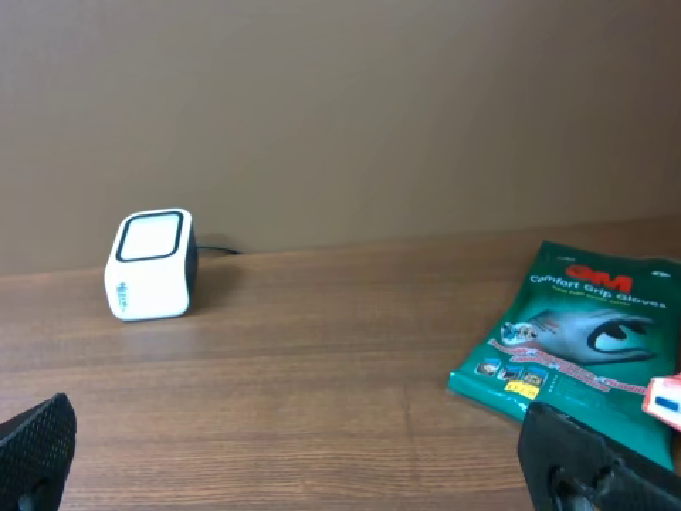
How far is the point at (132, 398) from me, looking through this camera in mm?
383
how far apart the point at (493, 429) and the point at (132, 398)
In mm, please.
292
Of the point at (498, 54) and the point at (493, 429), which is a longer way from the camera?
point at (498, 54)
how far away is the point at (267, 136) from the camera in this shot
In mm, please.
574
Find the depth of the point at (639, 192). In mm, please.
649
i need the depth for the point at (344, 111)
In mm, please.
569
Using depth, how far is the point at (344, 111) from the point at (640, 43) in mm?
353
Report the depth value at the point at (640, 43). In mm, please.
568
